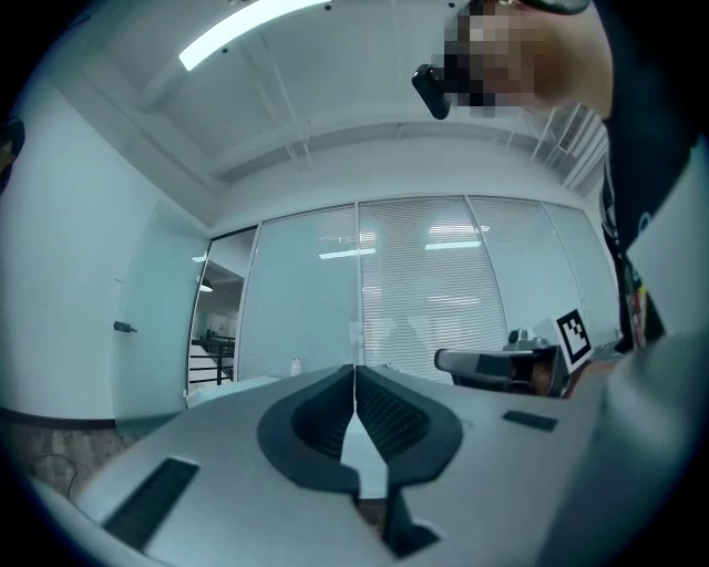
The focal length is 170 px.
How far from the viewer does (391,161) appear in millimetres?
1665

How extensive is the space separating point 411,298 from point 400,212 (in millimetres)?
811

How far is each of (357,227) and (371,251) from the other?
284 mm

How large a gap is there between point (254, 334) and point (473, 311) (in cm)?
178.0

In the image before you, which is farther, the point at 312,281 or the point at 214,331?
the point at 214,331

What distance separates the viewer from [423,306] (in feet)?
3.755

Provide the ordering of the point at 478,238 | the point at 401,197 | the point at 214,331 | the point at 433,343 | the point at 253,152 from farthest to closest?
the point at 214,331, the point at 253,152, the point at 401,197, the point at 478,238, the point at 433,343

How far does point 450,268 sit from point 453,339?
533 millimetres

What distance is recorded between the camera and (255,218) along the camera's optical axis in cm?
175.7

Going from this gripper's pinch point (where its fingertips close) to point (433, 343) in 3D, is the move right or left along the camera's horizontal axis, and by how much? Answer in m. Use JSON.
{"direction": "right", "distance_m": 0.537}

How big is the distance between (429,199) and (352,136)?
144.1 cm

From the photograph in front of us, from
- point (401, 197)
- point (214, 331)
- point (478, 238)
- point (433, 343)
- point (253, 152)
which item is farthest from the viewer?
point (214, 331)

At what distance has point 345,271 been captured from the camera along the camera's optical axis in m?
1.339

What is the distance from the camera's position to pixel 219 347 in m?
2.344

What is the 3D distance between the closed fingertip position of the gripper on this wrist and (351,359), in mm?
1118

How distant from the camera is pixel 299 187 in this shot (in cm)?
177.8

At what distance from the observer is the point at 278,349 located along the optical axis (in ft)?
4.069

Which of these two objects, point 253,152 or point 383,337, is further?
point 253,152

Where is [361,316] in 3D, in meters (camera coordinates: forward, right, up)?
(1.190, 0.054, -0.234)

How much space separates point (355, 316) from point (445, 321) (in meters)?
0.653

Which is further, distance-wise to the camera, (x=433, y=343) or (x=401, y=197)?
(x=401, y=197)

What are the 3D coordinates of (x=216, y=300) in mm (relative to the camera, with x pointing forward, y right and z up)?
(3242, -3190, -392)

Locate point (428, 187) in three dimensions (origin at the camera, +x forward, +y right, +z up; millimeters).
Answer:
(1447, 732, 954)

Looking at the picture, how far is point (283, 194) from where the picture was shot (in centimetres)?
179.8

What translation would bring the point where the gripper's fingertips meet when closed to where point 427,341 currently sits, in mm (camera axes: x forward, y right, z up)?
(954, 492, -345)

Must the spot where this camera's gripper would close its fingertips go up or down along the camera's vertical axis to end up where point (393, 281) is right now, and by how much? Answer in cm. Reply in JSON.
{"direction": "up", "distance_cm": 6.8}

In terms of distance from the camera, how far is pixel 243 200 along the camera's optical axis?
1.957 meters
